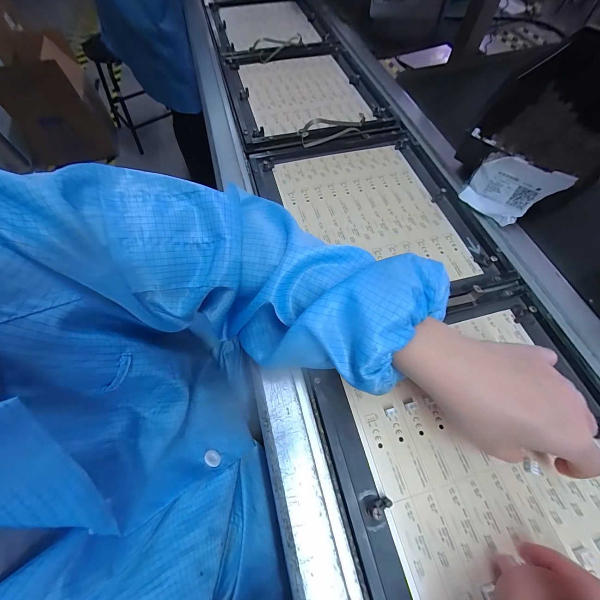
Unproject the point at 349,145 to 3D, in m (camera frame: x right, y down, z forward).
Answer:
(0.081, -0.252, 0.429)

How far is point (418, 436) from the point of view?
0.241 meters

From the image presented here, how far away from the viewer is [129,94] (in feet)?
5.487

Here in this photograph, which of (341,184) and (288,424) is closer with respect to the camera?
(288,424)

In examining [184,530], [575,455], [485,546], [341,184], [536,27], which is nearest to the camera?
[575,455]

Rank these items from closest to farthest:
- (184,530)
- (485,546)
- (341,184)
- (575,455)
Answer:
(575,455) → (485,546) → (184,530) → (341,184)

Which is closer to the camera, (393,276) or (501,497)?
(393,276)

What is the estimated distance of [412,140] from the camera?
16.58 inches

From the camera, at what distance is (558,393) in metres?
0.162

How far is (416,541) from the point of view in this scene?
0.208 meters

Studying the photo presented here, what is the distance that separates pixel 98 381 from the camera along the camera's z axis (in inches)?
7.90

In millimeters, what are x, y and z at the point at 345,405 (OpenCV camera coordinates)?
(44, 103, 256)

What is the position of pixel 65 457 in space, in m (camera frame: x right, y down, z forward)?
(-0.140, 0.094, 0.157)

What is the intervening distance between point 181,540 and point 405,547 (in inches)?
7.73

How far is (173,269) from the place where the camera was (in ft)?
0.711

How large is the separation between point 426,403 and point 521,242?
0.240 metres

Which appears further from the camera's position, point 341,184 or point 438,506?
point 341,184

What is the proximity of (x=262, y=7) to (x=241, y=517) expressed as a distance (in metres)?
1.231

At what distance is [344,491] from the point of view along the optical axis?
0.216 meters

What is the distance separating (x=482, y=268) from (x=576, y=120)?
0.990 feet

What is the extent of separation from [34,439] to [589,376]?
0.448m

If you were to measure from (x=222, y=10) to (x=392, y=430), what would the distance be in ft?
3.751

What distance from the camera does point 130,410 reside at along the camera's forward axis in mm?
240
